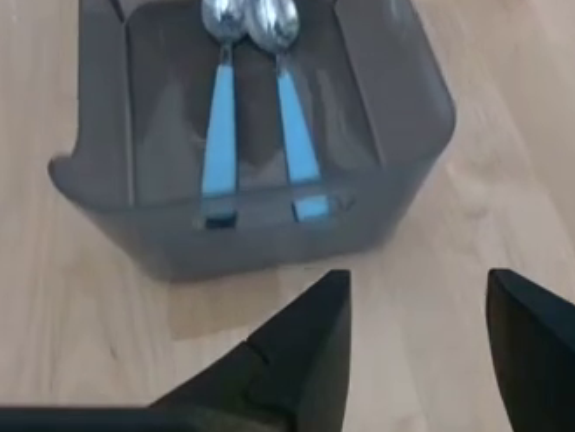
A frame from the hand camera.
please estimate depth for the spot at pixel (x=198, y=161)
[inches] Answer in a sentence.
Relative to the camera, the spot at pixel (x=198, y=161) sits at a depth of 11.2 in.
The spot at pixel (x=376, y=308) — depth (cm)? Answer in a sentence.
The spot at pixel (x=376, y=308) has a depth from the camera of 24.9 cm.
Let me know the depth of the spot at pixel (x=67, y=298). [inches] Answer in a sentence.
The spot at pixel (x=67, y=298) is at a depth of 10.0 in.
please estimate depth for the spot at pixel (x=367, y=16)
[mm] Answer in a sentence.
Measured from the camera, the spot at pixel (x=367, y=16) is 278 mm away.
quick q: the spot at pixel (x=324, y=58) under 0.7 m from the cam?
yep
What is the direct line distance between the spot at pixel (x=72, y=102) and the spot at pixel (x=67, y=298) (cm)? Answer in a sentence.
The distance separating the spot at pixel (x=72, y=102) and the spot at pixel (x=67, y=298) is roughly 10.6 cm.
